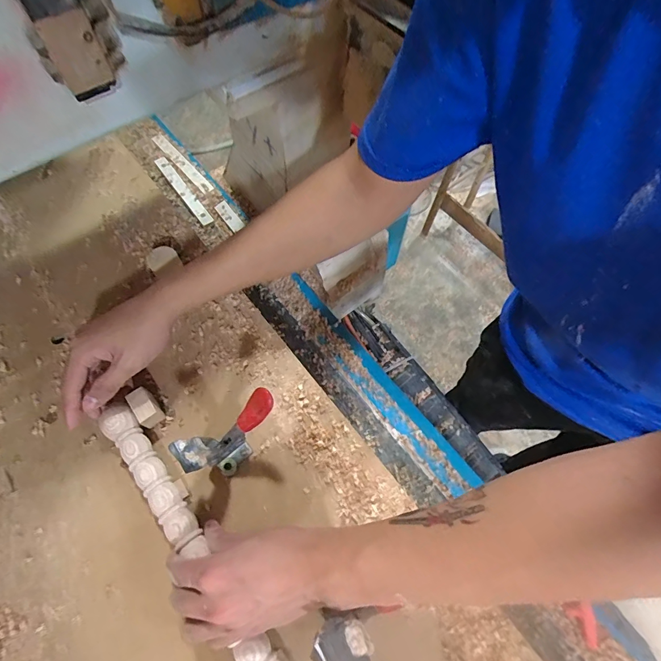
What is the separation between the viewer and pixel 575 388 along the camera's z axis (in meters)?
0.43

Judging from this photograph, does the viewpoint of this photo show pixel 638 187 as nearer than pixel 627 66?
No

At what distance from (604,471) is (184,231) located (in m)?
0.55

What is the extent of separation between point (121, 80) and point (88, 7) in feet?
0.19

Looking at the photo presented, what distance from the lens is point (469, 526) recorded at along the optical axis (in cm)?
24.7

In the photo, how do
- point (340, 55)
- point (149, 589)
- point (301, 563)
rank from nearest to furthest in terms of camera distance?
point (301, 563) → point (149, 589) → point (340, 55)

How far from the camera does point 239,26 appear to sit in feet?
1.19

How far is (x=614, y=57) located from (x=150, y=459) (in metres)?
0.47

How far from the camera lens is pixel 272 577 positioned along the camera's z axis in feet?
1.01

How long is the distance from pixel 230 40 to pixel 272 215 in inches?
6.45

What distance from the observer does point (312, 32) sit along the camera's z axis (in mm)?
415

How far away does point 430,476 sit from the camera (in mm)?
559

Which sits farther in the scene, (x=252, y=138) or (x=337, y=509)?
(x=252, y=138)

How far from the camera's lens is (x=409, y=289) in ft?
5.40

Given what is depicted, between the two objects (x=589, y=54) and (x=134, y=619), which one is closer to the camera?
(x=589, y=54)

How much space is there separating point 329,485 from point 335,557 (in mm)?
127

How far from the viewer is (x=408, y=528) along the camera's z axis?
0.898 feet

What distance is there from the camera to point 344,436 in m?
0.44

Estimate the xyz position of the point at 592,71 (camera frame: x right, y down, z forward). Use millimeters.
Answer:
(138, -137, 207)

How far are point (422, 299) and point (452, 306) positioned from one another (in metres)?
0.12

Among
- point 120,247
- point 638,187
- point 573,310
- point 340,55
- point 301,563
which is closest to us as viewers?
point 638,187

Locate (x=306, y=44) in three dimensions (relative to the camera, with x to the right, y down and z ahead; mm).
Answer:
(-26, -310, 424)

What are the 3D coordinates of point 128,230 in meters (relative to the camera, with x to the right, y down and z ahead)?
(-0.291, -0.144, 0.564)
